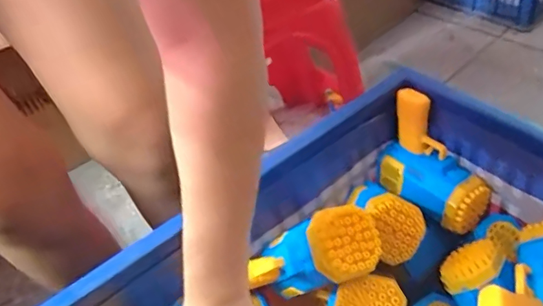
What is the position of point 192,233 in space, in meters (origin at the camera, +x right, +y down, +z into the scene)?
(-0.058, 0.064, 0.386)

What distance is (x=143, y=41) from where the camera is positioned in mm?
528

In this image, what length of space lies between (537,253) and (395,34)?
1389mm

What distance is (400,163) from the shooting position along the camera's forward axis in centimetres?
63.1

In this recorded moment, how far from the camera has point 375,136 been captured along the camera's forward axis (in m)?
0.630

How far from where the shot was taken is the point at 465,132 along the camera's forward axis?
57.3 centimetres

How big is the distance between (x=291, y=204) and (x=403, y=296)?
183 millimetres

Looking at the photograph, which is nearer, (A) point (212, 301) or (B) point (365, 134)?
(A) point (212, 301)

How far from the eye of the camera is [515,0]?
1.394 meters

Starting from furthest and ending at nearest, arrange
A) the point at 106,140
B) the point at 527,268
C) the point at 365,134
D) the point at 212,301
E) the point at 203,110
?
the point at 365,134 > the point at 106,140 > the point at 527,268 > the point at 212,301 > the point at 203,110

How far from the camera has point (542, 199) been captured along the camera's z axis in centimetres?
52.2

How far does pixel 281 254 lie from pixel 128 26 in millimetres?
279

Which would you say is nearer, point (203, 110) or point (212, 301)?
point (203, 110)

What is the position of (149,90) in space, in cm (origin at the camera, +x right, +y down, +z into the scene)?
(-12.3, -6.5, 54.3)

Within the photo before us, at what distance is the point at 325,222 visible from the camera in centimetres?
47.2

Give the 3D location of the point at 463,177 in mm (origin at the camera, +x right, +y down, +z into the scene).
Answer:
(258, 32, 584)

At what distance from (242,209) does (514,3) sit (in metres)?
1.416

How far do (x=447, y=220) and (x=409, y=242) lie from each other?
0.308 ft

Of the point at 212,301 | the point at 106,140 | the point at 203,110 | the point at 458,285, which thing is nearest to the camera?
the point at 203,110

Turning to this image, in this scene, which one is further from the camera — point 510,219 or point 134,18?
point 510,219

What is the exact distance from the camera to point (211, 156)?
353mm

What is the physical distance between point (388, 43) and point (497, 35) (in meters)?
0.412

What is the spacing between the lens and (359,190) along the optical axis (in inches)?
24.67
